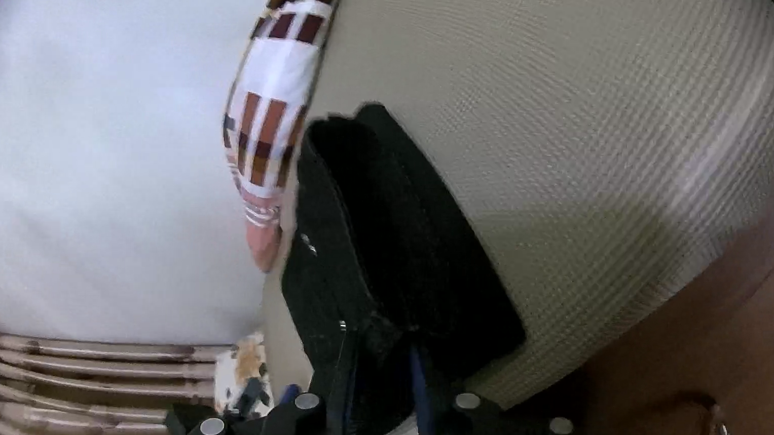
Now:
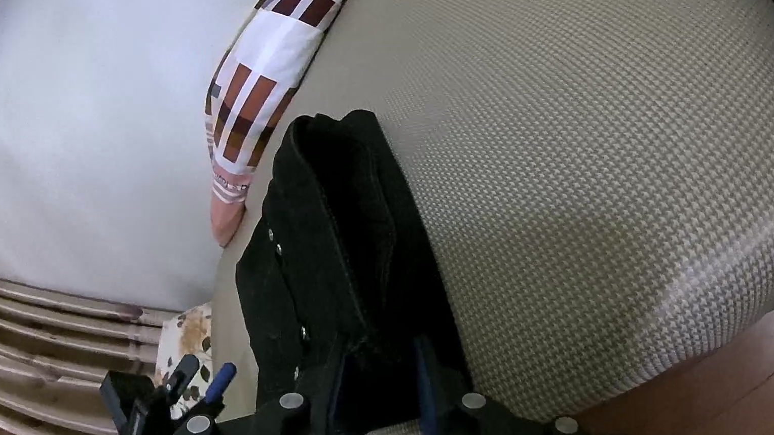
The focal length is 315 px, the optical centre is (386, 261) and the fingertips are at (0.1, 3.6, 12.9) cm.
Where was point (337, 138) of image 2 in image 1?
[349, 132]
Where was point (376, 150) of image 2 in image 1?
[393, 140]
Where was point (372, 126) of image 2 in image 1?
[385, 119]
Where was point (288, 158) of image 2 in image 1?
[306, 160]
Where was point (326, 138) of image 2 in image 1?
[338, 133]
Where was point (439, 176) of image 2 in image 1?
[466, 159]
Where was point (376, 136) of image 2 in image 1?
[391, 128]
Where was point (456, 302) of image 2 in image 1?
[510, 287]
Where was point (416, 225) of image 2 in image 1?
[452, 208]
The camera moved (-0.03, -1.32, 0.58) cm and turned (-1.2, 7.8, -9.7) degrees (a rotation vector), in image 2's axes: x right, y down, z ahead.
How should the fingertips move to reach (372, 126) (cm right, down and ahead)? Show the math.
Same point in image 1: (385, 119)
Lens distortion: too large to triangulate
Depth ≈ 20.2 cm
Right of the camera ≈ -1.0 cm
Down from the camera ≈ -9.3 cm
Offset = (right, down, depth) − fingertips = (-1.0, -9.3, 20.2) − (0.1, 3.6, 12.9) = (-1.1, -12.9, 7.3) cm
If I closed now, would that point be between the fingertips? no
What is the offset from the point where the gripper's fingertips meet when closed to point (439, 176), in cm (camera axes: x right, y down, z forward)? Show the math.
Same point in image 1: (466, 159)
Lens distortion: too large to triangulate
Depth ≈ 16.3 cm
Right of the camera ≈ 2.8 cm
Down from the camera ≈ -4.6 cm
Offset = (right, down, depth) − fingertips = (2.8, -4.6, 16.3) − (0.1, 3.6, 12.9) = (2.7, -8.2, 3.4) cm
If I closed now, would that point be between the fingertips? no
